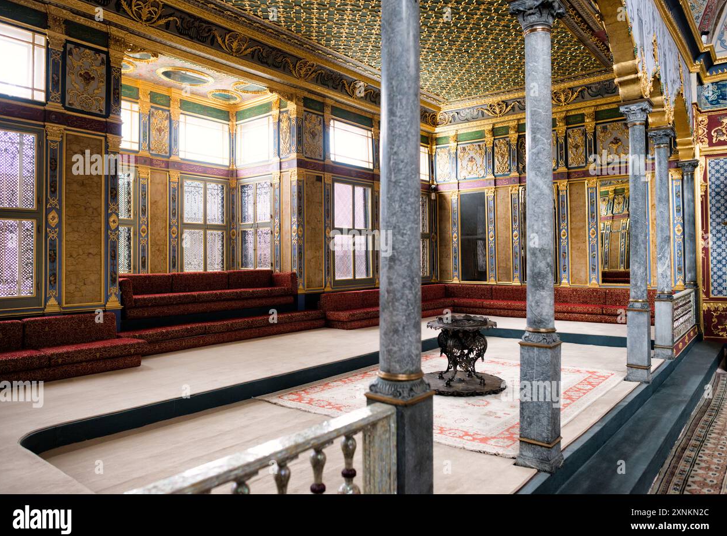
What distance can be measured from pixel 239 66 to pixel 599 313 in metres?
8.87

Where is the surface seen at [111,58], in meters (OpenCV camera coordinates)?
(-3.59, -2.97, 6.82)

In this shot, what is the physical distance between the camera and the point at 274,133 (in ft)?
33.4

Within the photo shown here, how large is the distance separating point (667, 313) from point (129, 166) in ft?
32.4

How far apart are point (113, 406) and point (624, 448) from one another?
4748 millimetres

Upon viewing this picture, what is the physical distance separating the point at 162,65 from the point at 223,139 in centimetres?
250

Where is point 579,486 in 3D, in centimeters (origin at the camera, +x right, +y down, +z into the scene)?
(160, 162, 357)

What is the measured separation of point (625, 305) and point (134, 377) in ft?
31.5

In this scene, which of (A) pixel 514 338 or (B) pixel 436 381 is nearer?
(B) pixel 436 381

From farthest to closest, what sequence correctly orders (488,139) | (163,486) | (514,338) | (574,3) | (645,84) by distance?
(488,139) → (514,338) → (574,3) → (645,84) → (163,486)

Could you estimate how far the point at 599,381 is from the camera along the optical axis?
6.19 metres

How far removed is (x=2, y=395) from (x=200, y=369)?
2044 millimetres

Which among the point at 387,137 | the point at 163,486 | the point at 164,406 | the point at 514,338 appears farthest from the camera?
the point at 514,338

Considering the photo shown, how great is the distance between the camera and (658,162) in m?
7.65

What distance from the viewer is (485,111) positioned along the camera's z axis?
1279 cm

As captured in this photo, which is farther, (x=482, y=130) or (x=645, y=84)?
(x=482, y=130)

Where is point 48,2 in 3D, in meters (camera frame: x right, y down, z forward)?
(-4.04, -3.41, 6.14)

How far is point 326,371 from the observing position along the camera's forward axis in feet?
21.3

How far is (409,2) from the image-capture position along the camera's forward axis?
252 cm

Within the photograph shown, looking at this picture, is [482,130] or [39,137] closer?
[39,137]

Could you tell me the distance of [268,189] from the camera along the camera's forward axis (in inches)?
412

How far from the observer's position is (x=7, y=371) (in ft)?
17.3

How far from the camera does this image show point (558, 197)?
11.7 meters
